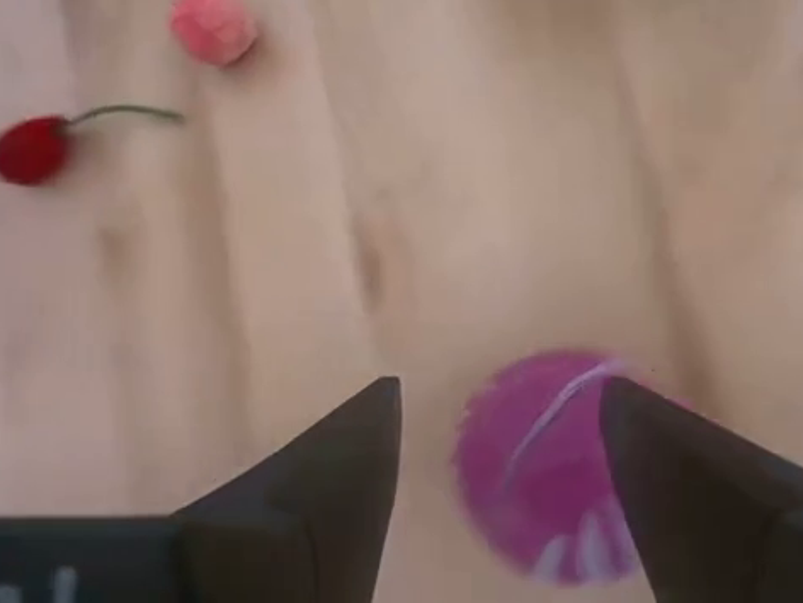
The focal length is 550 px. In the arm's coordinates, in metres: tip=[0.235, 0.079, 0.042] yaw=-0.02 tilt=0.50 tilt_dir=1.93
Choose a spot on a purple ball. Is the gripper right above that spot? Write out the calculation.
Purple ball: at (550, 464)
Where the gripper would land: (526, 383)
Error right in the picture: about 0.006 m
Error up in the picture: about -0.020 m
Picture right, in the arm's axes = (cos(yaw), sin(yaw)) = (cos(-0.02), sin(-0.02)) = (1.000, -0.020)
Picture up, in the arm's axes = (-sin(yaw), cos(yaw)) = (0.020, 1.000)
Move = error right * picture right + error up * picture up = 0.006 * (1.000, -0.020) + (-0.020) * (0.020, 1.000) = (0.006, -0.020) m
Target = tip + move = (0.235, 0.079) + (0.006, -0.020) = (0.241, 0.059) m
Distance to move = sqrt(0.006^2 + (-0.020)^2) = 0.021 m
Lined up (within 0.02 m)? 0.021 >= 0.02, so no
